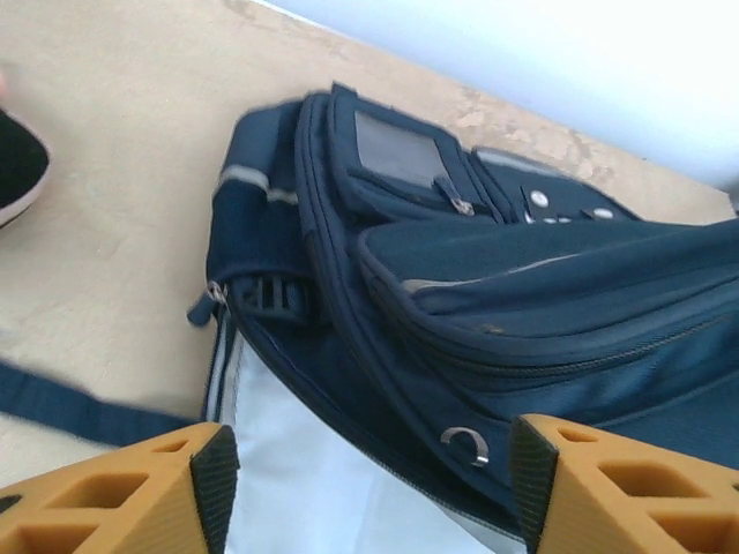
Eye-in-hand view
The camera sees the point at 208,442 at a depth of 8 cm.
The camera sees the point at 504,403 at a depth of 17 cm.
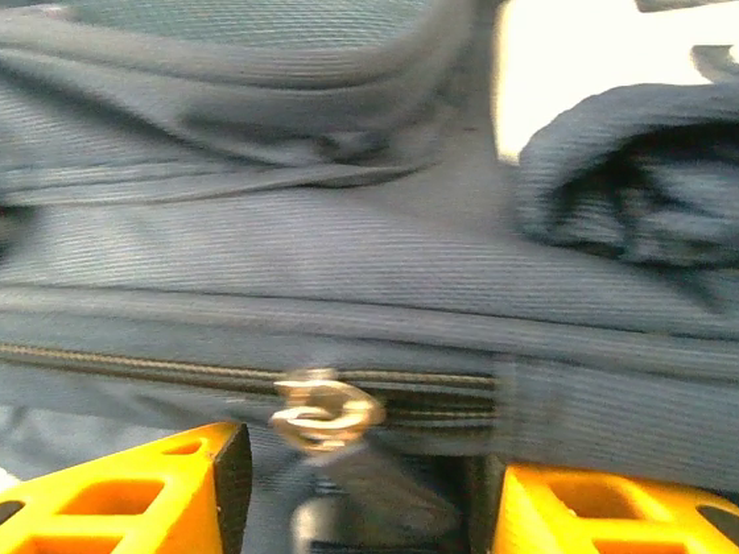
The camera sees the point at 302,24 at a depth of 8 cm.
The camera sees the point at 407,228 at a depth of 7 cm.
